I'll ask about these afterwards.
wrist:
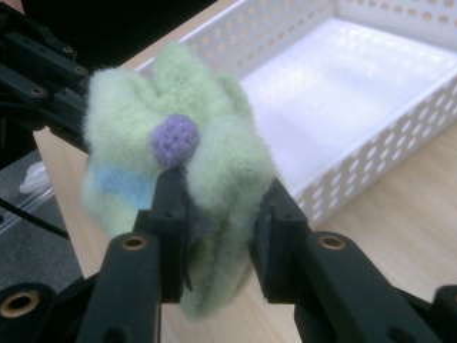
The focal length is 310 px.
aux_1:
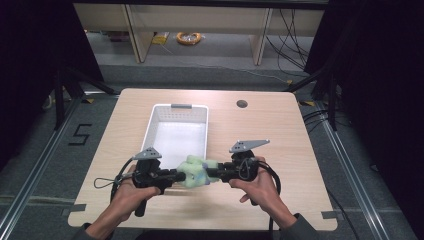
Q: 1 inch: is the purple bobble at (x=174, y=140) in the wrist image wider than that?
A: No
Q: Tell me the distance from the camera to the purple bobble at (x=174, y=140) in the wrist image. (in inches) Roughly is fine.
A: 4
